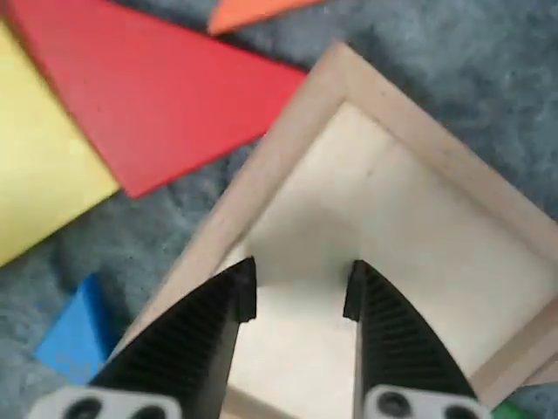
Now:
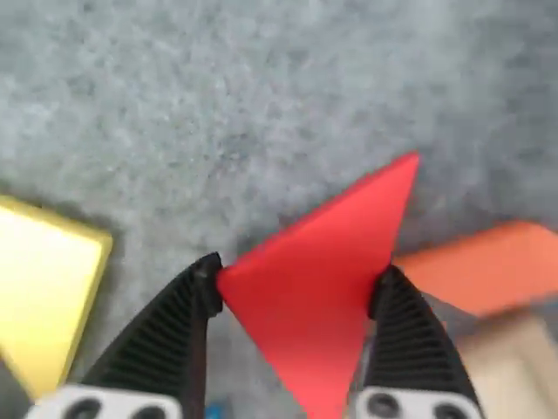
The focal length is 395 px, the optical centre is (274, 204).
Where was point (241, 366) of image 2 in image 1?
[121, 231]
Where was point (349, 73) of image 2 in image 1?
out of view
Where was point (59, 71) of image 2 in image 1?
out of view
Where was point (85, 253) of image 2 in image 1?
out of view
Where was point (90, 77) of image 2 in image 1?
out of view
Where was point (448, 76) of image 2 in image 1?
out of view
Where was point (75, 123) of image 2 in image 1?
out of view
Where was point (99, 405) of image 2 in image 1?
on the gripper
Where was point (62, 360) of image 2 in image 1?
out of view
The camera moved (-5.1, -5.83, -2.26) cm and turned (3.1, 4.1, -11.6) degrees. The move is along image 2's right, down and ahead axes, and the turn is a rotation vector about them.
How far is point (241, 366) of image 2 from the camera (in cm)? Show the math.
In image 1: (121, 231)
Lens distortion: small
Without the rotation = (121, 231) rotated by (-3.1, -4.1, 11.6) degrees = (83, 218)
Parallax in x = 83 - 241 = -158 px
Pixels from centre = 83 - 274 = -191 px
Depth = (focal length × move right - pixels from centre × move ahead) / parallax = (395 × (-5.1) - (-191) × (-2.26)) / (-158) = (-2014.5 - 431.66) / (-158) = -2446.16 / (-158) = 15.5 cm
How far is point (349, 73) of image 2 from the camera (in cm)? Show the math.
In image 1: out of view, so can't triangulate
Depth ≈ 12.8 cm
